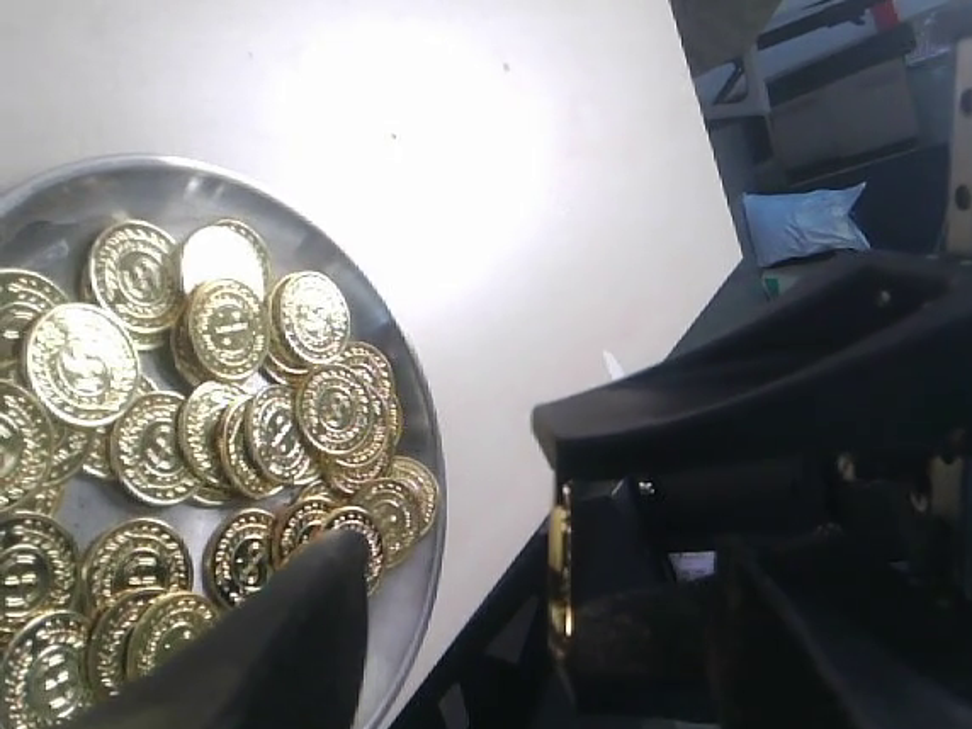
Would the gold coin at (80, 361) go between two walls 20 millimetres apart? nope
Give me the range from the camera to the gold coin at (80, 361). 233 millimetres
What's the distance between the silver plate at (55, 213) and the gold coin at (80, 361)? 42 millimetres
